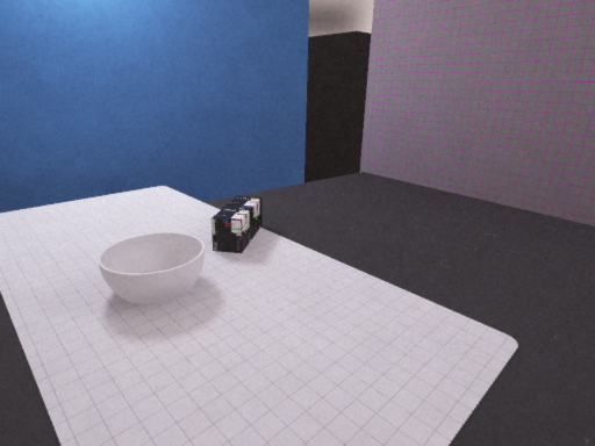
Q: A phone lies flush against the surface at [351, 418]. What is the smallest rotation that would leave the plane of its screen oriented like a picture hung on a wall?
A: 90 deg
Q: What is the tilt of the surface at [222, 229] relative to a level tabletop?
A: 90 deg
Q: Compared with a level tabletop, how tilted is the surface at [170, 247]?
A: 75 deg
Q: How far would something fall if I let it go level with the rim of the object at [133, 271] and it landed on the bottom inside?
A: 1.5 inches
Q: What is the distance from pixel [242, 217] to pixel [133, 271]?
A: 5.6 inches
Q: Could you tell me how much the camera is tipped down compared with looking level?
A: 21 deg
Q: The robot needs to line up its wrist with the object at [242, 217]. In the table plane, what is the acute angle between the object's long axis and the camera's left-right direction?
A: 81 deg
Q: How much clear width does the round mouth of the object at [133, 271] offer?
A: 3.9 inches
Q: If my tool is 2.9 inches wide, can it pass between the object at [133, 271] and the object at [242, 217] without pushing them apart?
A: no
